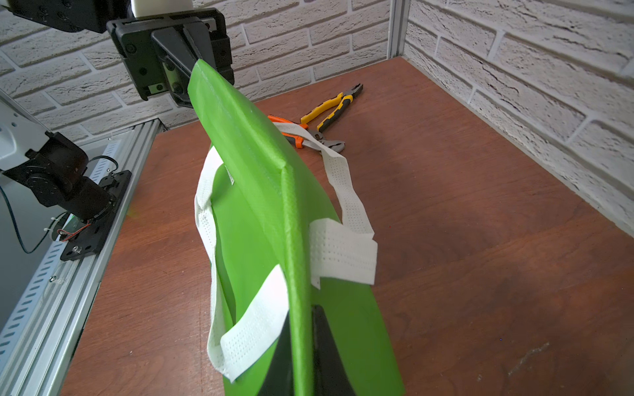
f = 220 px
Given the gripper's current pointing direction, how far ahead of the fingertips is the white strap near (236, 348)? Report lengths in mm.
Estimated 41 millimeters.
Given the gripper's current pointing direction, how far ahead of the fingertips is the green fabric near (296, 195)? Report lengths in mm.
Estimated 17 millimeters.
how much distance between gripper fingers and the bag near (298, 337)
Report lengths in mm.
That's about 31 millimeters.
the move, not forward, that aims the claw at the green fabric near (296, 195)? Report lengths in mm.
The offset is 5 millimeters to the left and 48 millimeters up.
Does the white strap near (236, 348) sit on the left-hand side of the gripper in this picture? Reply YES or NO.
YES
